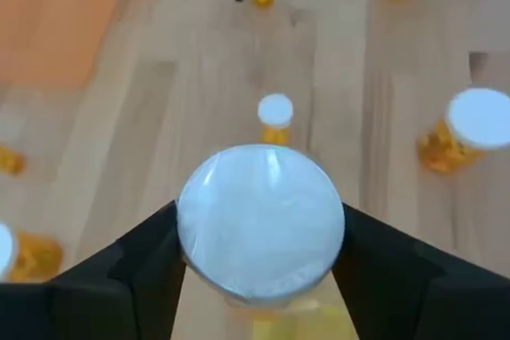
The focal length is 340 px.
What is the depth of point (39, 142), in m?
0.34
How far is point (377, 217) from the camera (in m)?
0.27
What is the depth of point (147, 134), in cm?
32.6
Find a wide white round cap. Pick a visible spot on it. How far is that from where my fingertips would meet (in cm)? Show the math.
Where the fingertips would meet: at (257, 215), depth: about 11.0 cm
Wide white round cap: at (261, 224), depth: about 8.6 cm
Forward = object depth - fingertip depth = 8.6 - 11.0 = -2.4 cm
Right of the fingertips: about -0.1 cm
Down from the fingertips: about -0.2 cm
Total distance = sqrt(forward^2 + right^2 + down^2) = sqrt((-2.4)^2 + (-0.1)^2 + (-0.2)^2) = 2.4 cm
